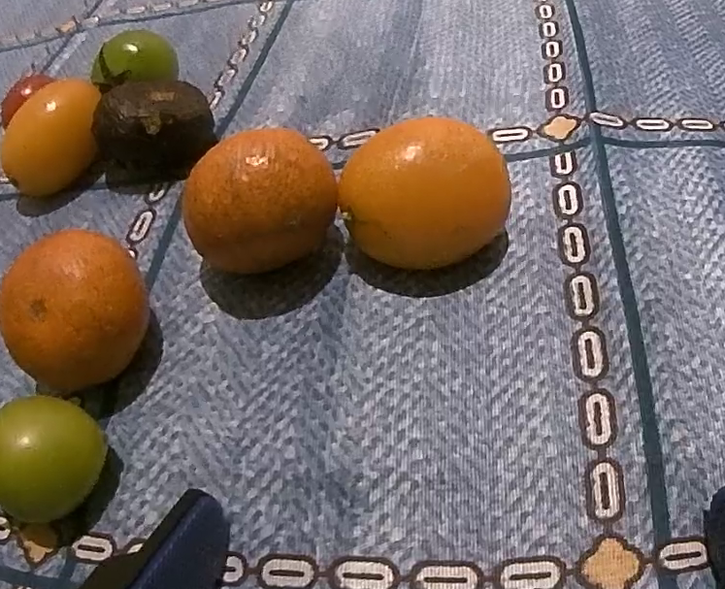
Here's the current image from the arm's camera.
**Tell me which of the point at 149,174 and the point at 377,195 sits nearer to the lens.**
point at 377,195

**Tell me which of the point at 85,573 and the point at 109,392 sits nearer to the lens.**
point at 85,573

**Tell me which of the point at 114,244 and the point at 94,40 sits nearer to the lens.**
point at 114,244

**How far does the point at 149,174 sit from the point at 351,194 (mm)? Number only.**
91

